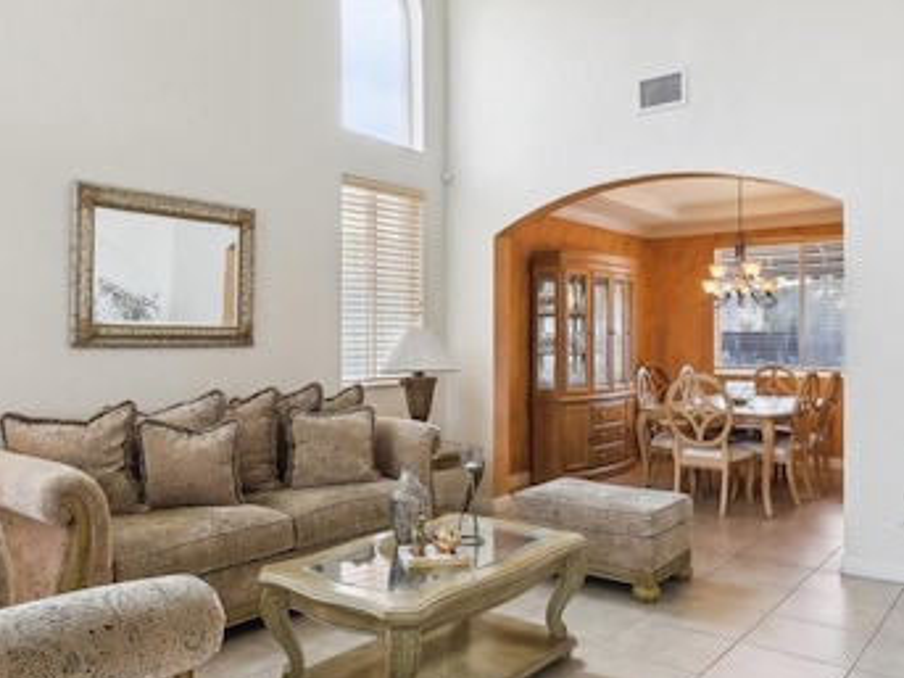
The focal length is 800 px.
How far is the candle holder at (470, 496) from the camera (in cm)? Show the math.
Edge pixels: (478, 448), (472, 533)
Actual size ≈ 34.2 cm
Size in pixels = √((478 − 472)² + (533 − 448)²) = 85 px
Depth = focal length × actual size / size in pixels = 800 × 34.2 / 85 = 321.9 cm
